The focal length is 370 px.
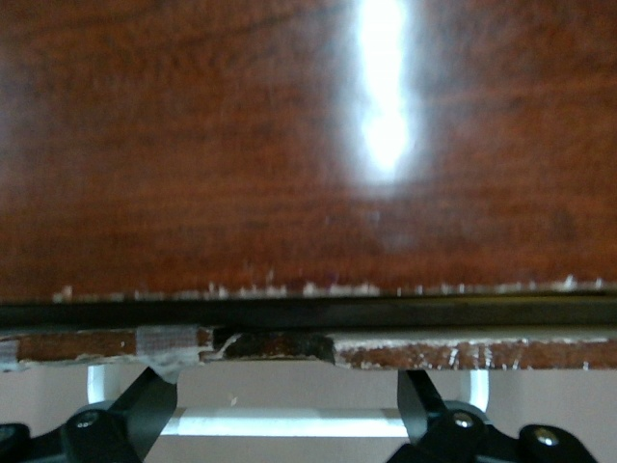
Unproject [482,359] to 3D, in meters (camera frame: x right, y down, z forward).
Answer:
(0.045, 0.033, 0.099)

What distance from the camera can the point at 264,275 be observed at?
0.104 m

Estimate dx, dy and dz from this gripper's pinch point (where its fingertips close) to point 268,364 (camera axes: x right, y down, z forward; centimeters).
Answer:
(-2.5, 4.3, 14.2)

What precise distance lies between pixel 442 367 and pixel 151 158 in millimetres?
102

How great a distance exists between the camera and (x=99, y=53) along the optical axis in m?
0.118

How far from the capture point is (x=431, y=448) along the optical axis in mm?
88

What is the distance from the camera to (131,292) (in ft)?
0.345

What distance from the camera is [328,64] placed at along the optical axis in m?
0.113

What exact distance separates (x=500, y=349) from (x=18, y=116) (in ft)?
0.519

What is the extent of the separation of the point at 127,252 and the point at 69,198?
0.083 feet

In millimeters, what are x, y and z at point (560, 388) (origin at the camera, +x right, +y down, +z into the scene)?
(195, 120, 290)

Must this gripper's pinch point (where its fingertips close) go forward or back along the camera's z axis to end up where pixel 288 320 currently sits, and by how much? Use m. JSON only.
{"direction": "back", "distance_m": 0.053}

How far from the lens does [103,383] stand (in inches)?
9.24

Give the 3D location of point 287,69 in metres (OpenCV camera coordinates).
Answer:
(-0.007, -0.050, 0.113)

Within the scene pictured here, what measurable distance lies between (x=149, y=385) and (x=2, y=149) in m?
0.088

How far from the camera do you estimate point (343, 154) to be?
10.8 centimetres

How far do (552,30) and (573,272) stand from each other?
7.2cm

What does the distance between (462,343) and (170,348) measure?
0.081 meters

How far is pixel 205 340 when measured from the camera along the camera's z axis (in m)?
0.108

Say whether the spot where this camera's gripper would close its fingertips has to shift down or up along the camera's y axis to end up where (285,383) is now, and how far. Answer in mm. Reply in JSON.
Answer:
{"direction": "down", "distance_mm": 58}

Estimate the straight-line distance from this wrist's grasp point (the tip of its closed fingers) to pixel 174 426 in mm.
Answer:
77

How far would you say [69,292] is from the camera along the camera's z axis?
0.106 m
